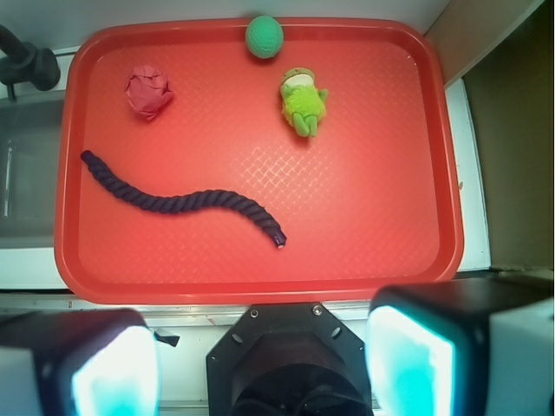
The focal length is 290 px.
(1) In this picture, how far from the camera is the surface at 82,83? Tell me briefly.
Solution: It's roughly 11.8 inches from the lens.
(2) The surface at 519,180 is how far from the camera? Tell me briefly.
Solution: That's 10.0 inches.
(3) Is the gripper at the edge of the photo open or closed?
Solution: It is open.
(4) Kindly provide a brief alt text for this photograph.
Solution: Robot gripper above assorted small objects
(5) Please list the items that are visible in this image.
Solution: A red tray, a green ball, a small green plush toy, a crumpled reddish object, a dark twisted rope, part of a sink and tap, and a gripper are visible.
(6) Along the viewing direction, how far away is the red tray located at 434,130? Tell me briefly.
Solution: 11.6 inches or so.
